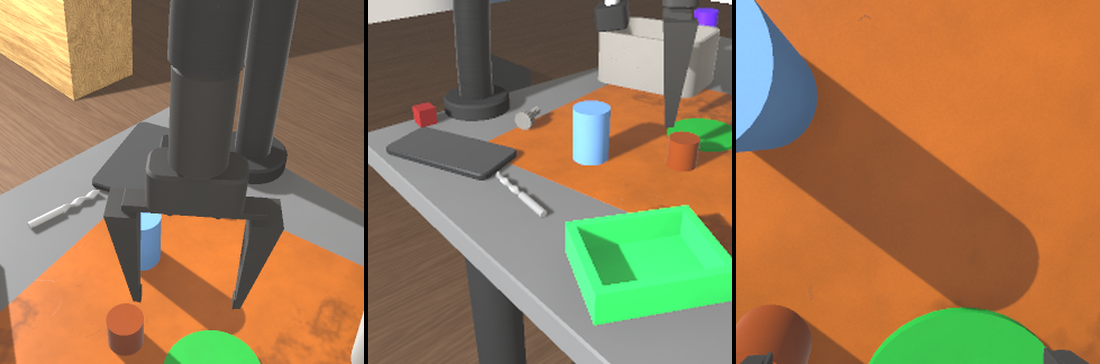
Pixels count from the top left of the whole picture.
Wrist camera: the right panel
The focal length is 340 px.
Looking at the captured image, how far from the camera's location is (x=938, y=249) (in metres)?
0.140

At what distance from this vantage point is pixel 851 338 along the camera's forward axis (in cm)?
13.9

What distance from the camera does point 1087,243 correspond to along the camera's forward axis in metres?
0.148

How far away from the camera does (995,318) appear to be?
0.142 metres

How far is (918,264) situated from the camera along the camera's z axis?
0.139 metres

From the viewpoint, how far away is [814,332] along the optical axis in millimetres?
137

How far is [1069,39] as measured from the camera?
13.7 cm

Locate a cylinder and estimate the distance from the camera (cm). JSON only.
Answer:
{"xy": [762, 338], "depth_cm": 11.0}

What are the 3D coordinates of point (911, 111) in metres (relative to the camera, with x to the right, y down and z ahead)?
(-0.004, -0.027, 0.131)

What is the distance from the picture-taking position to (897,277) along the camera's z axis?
13.9cm

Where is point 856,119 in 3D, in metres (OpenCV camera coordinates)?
(-0.024, -0.024, 0.129)
